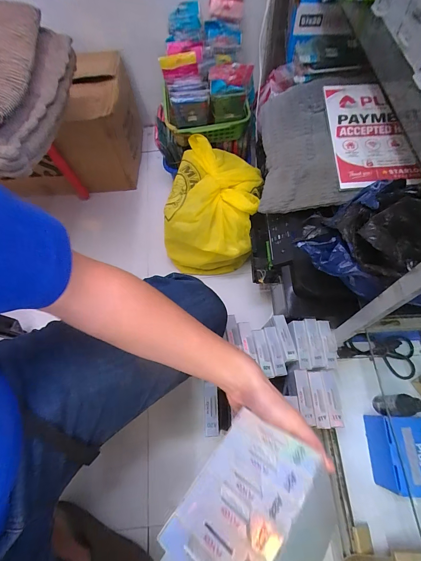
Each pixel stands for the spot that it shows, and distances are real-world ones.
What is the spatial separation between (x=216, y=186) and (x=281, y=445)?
2.050ft

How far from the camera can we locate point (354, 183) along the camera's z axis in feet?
1.897

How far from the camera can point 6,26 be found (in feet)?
1.928

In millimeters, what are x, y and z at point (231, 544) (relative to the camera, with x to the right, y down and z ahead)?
(19, 240, 250)

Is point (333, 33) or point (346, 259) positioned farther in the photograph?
point (333, 33)

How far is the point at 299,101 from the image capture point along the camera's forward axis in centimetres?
70.3

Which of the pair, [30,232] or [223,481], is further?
[223,481]

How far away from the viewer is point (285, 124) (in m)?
0.688

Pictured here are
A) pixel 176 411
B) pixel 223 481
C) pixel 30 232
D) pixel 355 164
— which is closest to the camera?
pixel 30 232

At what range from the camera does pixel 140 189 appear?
114.0cm

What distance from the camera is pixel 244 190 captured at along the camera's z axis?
77.6cm

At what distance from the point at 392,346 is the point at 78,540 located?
0.813m

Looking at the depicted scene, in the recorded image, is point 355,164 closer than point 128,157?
Yes

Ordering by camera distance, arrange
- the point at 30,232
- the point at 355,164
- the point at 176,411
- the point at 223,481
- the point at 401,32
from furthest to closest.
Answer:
the point at 176,411 → the point at 355,164 → the point at 401,32 → the point at 223,481 → the point at 30,232

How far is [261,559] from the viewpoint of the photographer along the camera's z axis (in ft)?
0.778

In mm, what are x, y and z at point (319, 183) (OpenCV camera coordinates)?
(237, -213, 603)

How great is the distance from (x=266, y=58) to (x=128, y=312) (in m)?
1.105

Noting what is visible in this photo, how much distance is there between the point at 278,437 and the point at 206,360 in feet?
0.379

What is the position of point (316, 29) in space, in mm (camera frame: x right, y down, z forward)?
(298, -703, 772)

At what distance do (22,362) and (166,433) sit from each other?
0.421 m

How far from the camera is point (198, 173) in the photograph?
2.586ft

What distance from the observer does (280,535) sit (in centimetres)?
24.7

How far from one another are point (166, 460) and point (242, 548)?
48.0 cm
